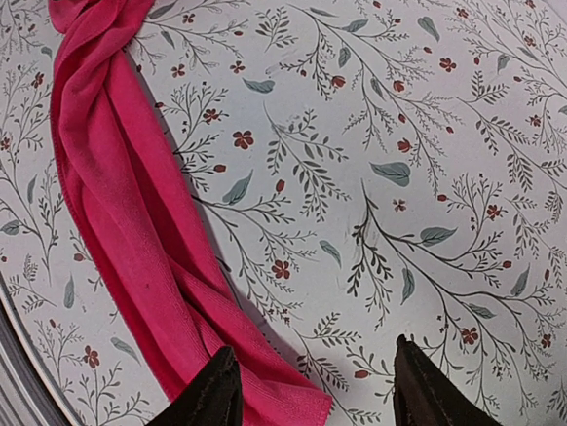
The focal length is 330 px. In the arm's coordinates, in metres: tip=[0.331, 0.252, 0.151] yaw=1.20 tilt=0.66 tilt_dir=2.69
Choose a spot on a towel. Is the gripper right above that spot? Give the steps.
Towel: at (131, 206)
Going straight down, the gripper lands at: (305, 304)
Offset right in the image ≈ -0.122 m
Offset up in the image ≈ 0.068 m
Image right, in the arm's axes = (cos(yaw), sin(yaw)) = (cos(1.20), sin(1.20)) = (0.362, 0.932)
Image up, in the arm's axes = (-sin(yaw), cos(yaw)) = (-0.932, 0.362)
Move = offset right * image right + offset up * image up = -0.122 * (0.362, 0.932) + 0.068 * (-0.932, 0.362) = (-0.108, -0.089) m
Goal = tip + move = (0.331, 0.252) + (-0.108, -0.089) = (0.223, 0.163) m
Distance to move = sqrt((-0.108)^2 + (-0.089)^2) = 0.140 m
Lined up (within 0.02 m)? 0.140 >= 0.02, so no
